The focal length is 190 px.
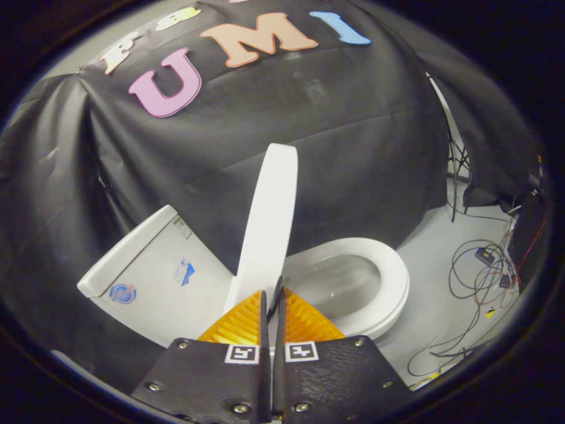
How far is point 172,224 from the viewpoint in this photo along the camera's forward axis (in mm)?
424

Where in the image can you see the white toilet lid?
(269, 224)

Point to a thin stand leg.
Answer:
(453, 176)

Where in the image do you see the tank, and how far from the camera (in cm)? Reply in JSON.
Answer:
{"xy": [155, 283], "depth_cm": 28.6}

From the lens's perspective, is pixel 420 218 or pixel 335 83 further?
pixel 420 218

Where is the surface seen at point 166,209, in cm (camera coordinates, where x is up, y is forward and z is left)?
(1.0, 42.5, 29.2)

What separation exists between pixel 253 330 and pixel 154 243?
1.169ft

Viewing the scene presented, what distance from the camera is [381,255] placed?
39.6cm

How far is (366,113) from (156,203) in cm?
88.8

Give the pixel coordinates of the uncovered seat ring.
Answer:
(393, 277)

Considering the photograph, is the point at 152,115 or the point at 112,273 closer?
the point at 112,273

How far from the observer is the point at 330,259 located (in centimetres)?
48.6

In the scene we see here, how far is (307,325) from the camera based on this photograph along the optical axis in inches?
3.48

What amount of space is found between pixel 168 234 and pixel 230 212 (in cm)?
36.0

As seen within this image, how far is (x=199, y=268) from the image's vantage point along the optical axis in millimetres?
439

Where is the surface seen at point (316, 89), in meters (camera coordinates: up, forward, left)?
(0.472, 0.519, -0.120)

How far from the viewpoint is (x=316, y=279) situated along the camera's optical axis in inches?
20.34

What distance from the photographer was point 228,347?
6.1 centimetres

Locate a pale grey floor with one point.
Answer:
[438, 307]

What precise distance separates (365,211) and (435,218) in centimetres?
54.0

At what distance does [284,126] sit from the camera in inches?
23.20

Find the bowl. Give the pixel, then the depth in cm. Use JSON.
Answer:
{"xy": [338, 283], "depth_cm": 49.3}
